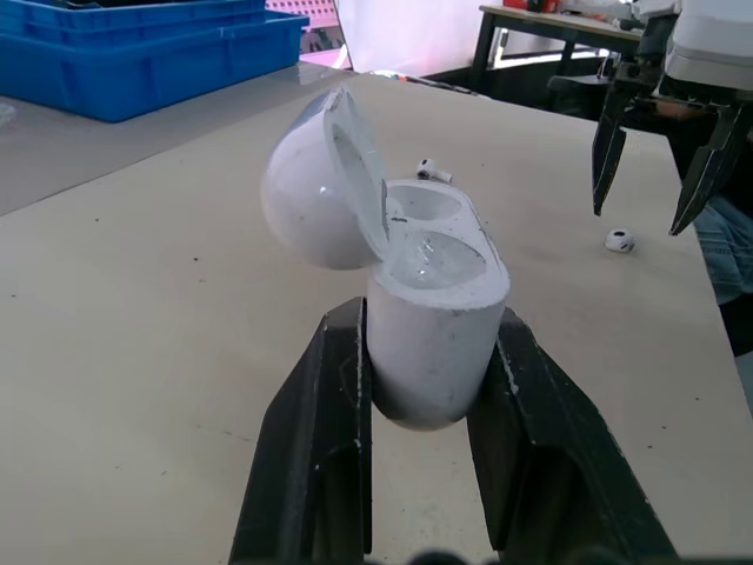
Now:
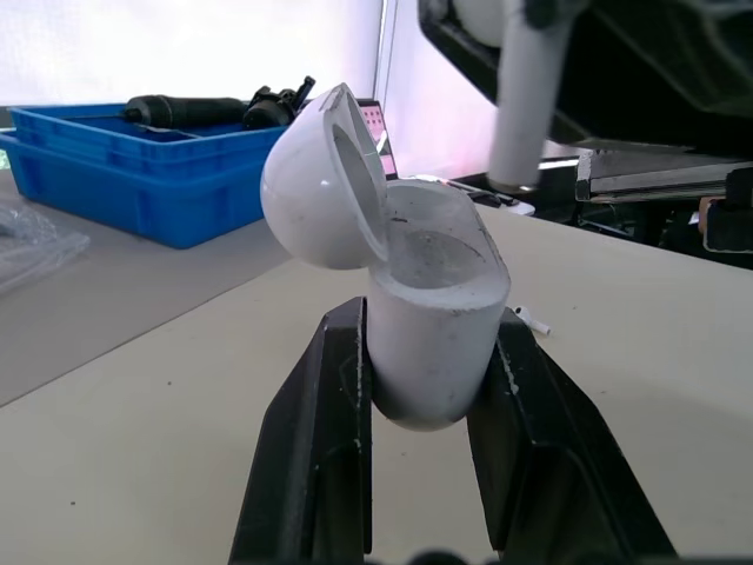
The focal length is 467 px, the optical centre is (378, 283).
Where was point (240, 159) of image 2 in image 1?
[163, 30]
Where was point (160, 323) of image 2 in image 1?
[91, 178]
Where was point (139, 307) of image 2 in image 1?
[71, 167]
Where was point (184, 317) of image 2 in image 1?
[113, 173]
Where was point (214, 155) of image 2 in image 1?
[135, 26]
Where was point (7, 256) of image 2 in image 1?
out of view
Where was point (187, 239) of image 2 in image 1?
[117, 112]
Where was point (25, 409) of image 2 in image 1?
out of view
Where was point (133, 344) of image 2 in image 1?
[65, 193]
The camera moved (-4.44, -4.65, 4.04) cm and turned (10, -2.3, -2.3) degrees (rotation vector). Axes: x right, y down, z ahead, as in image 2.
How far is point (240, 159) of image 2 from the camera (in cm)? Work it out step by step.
In image 1: (163, 30)
Lens distortion: small
With the camera's turn undone = (163, 30) rotated by (-10, 2.3, 2.3) degrees = (208, 123)
Shift in y = 123 - 159 = -36 px
Pixels from centre = 123 - 283 = -160 px
Depth = (focal length * move down - pixels from centre * move ahead) / shift = (467 * (-4.65) - (-160) * 4.04) / (-36) = (-2171.55 - (-646.4)) / (-36) = -1525.15 / (-36) = 42.4 cm
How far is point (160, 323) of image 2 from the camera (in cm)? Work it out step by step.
In image 1: (91, 178)
Lens distortion: small
With the camera's turn undone = (91, 178) rotated by (-10, 2.3, 2.3) degrees = (126, 252)
Shift in y = 252 - 323 = -71 px
Pixels from centre = 252 - 283 = -31 px
Depth = (focal length * move down - pixels from centre * move ahead) / shift = (467 * (-4.65) - (-31) * 4.04) / (-71) = (-2171.55 - (-125.24)) / (-71) = -2046.31 / (-71) = 28.8 cm
